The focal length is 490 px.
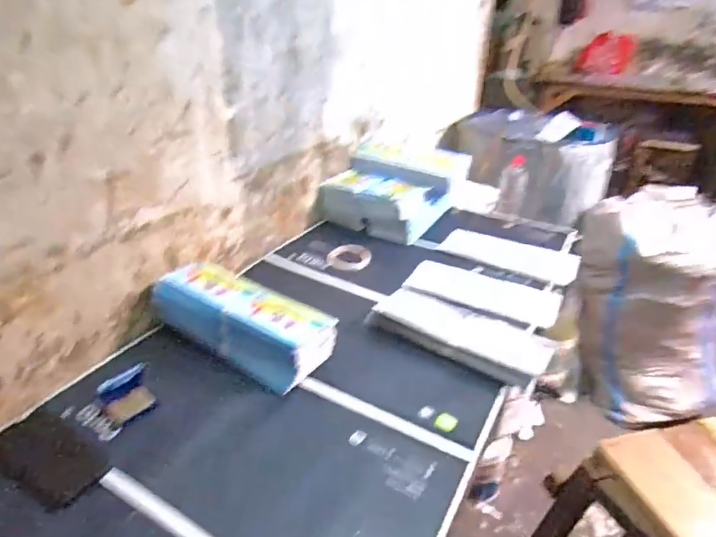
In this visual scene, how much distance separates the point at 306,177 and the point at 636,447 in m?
0.930

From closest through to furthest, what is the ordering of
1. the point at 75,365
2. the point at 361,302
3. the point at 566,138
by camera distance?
1. the point at 75,365
2. the point at 361,302
3. the point at 566,138

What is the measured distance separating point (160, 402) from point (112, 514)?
7.96 inches

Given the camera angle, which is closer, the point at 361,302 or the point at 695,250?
the point at 361,302

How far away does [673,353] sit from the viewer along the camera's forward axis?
184.2cm

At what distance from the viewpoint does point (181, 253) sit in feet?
3.228

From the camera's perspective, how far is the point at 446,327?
36.03 inches

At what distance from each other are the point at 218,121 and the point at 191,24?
186 millimetres

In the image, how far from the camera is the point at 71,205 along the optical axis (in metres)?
0.758

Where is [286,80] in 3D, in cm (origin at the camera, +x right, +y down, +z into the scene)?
(-17.0, -45.2, 115.6)

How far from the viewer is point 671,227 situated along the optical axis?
73.28 inches

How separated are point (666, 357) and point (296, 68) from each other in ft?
5.508

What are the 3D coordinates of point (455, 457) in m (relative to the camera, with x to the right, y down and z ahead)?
(0.137, 0.267, 0.698)

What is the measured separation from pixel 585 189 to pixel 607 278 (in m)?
0.369

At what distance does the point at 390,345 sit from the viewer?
90.9 cm

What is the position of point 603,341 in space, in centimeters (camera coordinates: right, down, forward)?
(94.5, 27.9, 190.4)

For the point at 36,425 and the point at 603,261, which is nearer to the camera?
the point at 36,425

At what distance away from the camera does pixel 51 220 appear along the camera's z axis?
0.735 m

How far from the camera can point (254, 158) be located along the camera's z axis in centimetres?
112.3

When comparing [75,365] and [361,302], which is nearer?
[75,365]

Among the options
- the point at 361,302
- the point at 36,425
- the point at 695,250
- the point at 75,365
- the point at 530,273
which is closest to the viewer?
the point at 36,425

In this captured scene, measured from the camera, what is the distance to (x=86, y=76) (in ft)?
2.432

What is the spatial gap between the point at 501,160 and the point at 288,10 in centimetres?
118.6
